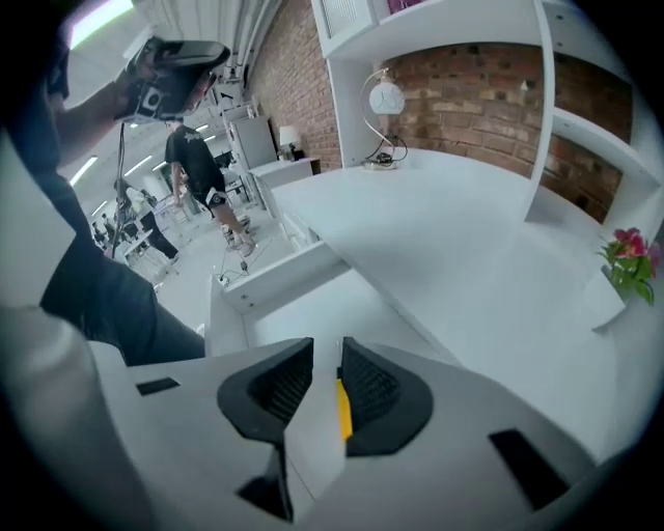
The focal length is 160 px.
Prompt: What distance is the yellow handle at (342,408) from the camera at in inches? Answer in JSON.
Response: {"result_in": 7.2}

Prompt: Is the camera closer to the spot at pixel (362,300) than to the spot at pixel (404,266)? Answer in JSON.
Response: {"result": false}

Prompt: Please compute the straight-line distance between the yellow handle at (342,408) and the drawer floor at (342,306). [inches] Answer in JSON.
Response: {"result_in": 7.0}

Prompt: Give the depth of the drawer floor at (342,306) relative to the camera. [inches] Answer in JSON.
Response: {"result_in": 12.0}

